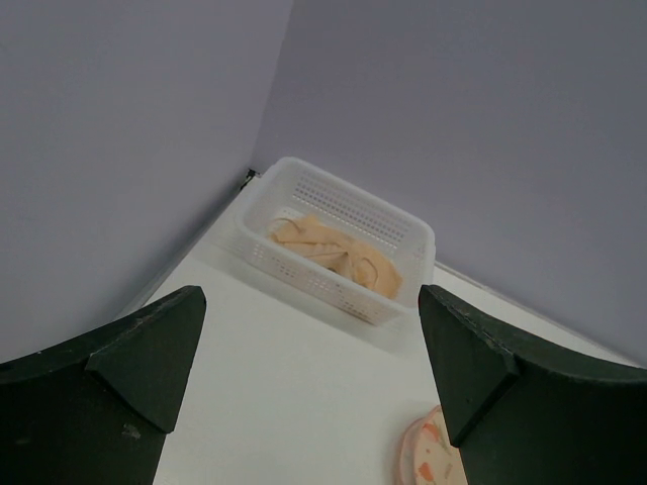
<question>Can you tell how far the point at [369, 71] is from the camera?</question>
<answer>About 0.697 m.</answer>
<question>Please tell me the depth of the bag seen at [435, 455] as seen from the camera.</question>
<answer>About 0.539 m.</answer>
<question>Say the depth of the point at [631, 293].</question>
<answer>About 0.818 m.</answer>
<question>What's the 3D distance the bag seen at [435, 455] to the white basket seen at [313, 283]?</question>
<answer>About 0.311 m.</answer>
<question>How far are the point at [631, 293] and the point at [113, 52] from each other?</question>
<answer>About 0.987 m.</answer>
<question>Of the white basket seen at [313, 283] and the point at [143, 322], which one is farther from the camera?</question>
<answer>The white basket seen at [313, 283].</answer>
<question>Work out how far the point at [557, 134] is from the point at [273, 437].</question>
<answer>About 0.659 m.</answer>
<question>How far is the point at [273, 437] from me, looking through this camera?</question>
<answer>About 0.522 m.</answer>
